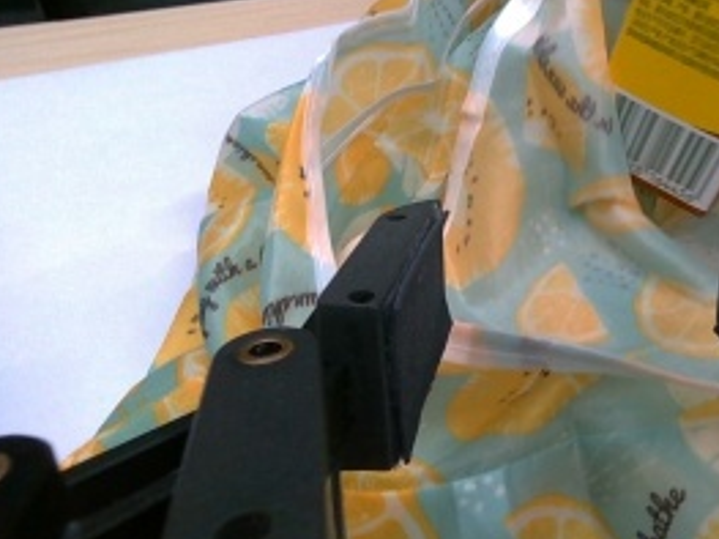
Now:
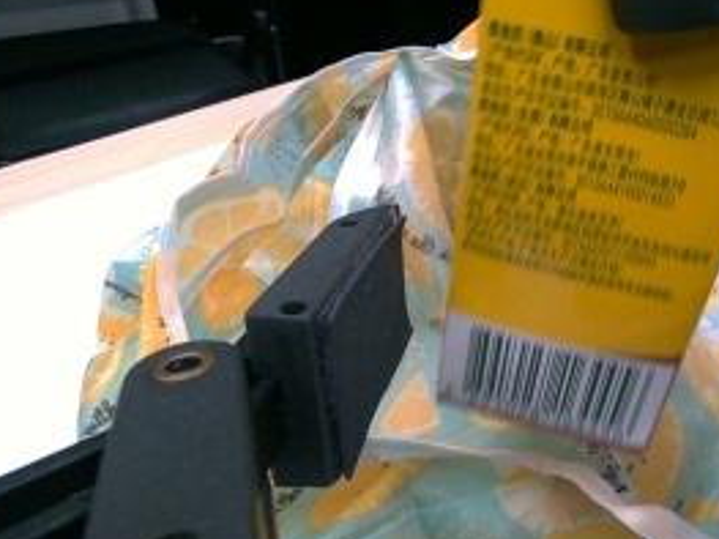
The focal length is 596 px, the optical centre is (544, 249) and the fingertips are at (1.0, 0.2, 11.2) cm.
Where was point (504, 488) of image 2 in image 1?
[690, 423]
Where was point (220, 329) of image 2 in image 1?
[349, 206]
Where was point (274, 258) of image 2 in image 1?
[401, 145]
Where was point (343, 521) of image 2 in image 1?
[496, 434]
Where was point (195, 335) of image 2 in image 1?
[329, 199]
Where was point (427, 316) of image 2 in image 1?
[571, 200]
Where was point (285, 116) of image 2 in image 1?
out of view
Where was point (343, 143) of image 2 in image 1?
[499, 12]
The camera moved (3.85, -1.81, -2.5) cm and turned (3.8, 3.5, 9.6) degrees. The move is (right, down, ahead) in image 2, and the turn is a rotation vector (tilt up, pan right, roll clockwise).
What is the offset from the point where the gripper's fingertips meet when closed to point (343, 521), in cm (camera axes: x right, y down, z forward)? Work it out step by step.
Match in image 1: (496, 434)
Lens distortion: small
With the camera's turn undone = (496, 434) rotated by (-3.8, -3.5, -9.6) degrees = (494, 488)
Shift in x = 494 - 343 = 151 px
Pixels from centre = 494 - 544 = -50 px
Depth = (focal length · move right - pixels from centre · move ahead) / shift = (596 · 3.85 - (-50) · (-2.5)) / 151 = (2294.6 - 125) / 151 = 2169.6 / 151 = 14.4 cm
Right of the camera = (x - centre x) · depth / focal length = (343 - 544) · 14.4 / 596 = -4.9 cm
Down from the camera = (y - centre y) · depth / focal length = (521 - 249) · 14.4 / 596 = 6.6 cm
From the fingertips = (right, down, depth) - fingertips = (-4.9, 6.6, 14.4) - (1.0, 0.2, 11.2) = (-5.9, 6.4, 3.2) cm
Between the fingers? no
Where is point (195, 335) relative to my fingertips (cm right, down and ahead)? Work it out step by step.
Match in image 1: (329, 199)
Lens distortion: small
With the camera's turn undone = (329, 199) rotated by (-3.8, -3.5, -9.6) degrees = (285, 278)
Shift in x = 285 - 195 = 90 px
Pixels from centre = 285 - 544 = -259 px
Depth = (focal length · move right - pixels from centre · move ahead) / shift = (596 · 3.85 - (-259) · (-2.5)) / 90 = (2294.6 - 647.5) / 90 = 1647.1 / 90 = 18.3 cm
Right of the camera = (x - centre x) · depth / focal length = (195 - 544) · 18.3 / 596 = -10.7 cm
Down from the camera = (y - centre y) · depth / focal length = (335 - 249) · 18.3 / 596 = 2.6 cm
From the fingertips = (right, down, depth) - fingertips = (-10.7, 2.6, 18.3) - (1.0, 0.2, 11.2) = (-11.7, 2.4, 7.1) cm
Between the fingers? no
